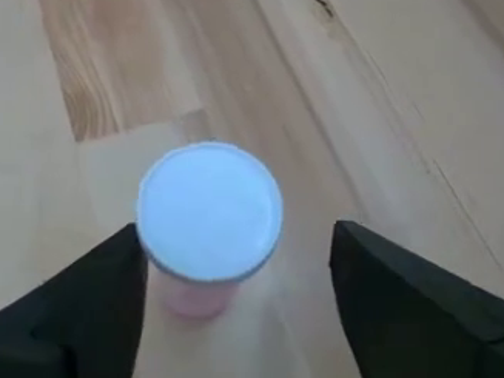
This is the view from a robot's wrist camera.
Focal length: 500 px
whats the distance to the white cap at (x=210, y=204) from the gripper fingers 0.020 metres
